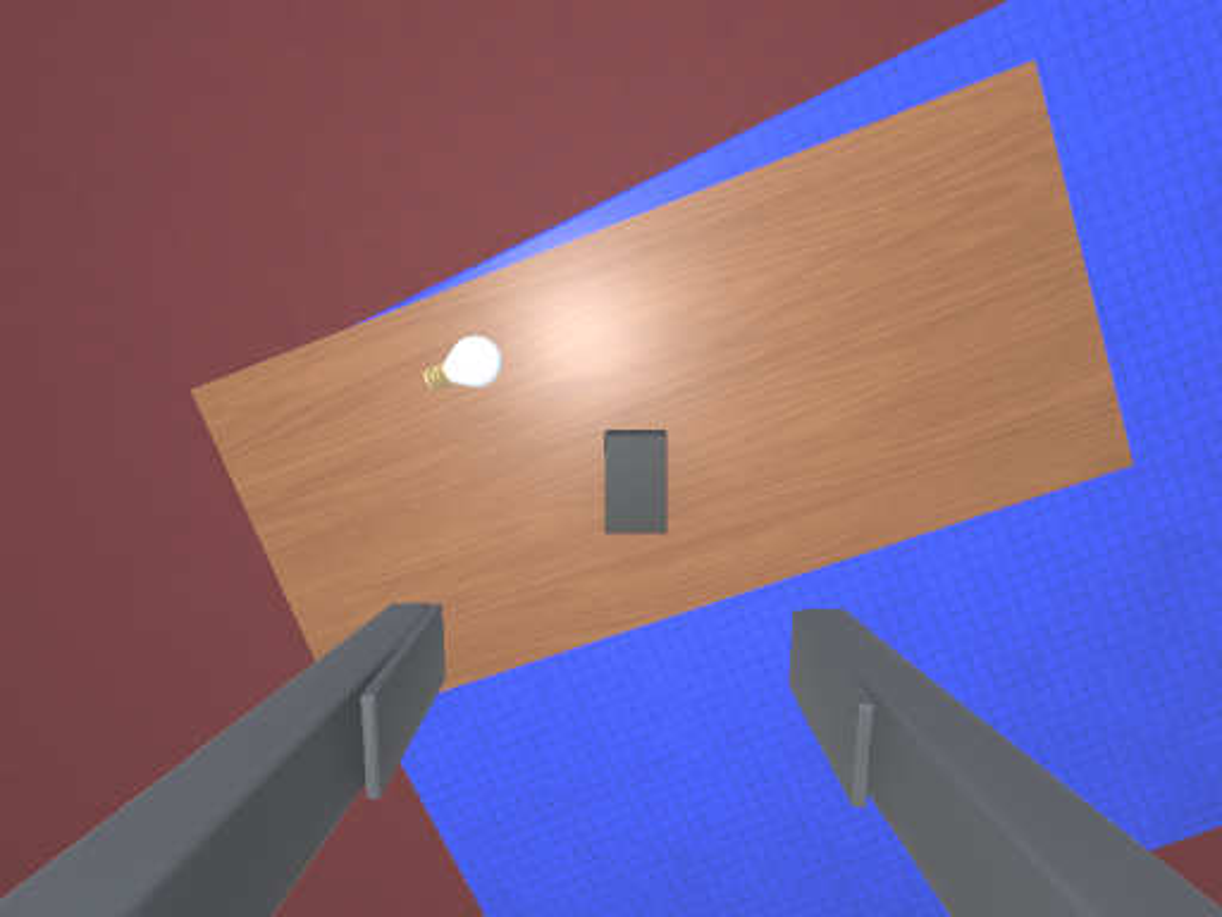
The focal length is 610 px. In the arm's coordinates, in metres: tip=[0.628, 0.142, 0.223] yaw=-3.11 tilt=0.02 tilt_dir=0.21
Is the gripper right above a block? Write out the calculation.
Block: pixel (636, 481)
Spot straight below the gripper: (628, 460)
Error right in the picture ≈ 0.006 m
Error up in the picture ≈ -0.013 m
Picture right, in the arm's axes = (cos(yaw), sin(yaw)) = (cos(-3.11), sin(-3.11)) = (-1.000, -0.032)
Picture up, in the arm's axes = (-sin(yaw), cos(yaw)) = (0.032, -1.000)
Move = error right * picture right + error up * picture up = 0.006 * (-1.000, -0.032) + (-0.013) * (0.032, -1.000) = (-0.006, 0.013) m
New position = tip + move = (0.628, 0.142) + (-0.006, 0.013) = (0.622, 0.155) m
Length of the move = sqrt((-0.006)^2 + 0.013^2) = 0.014 m
Lined up (within 0.02 m)? 0.014 < 0.02, so yes
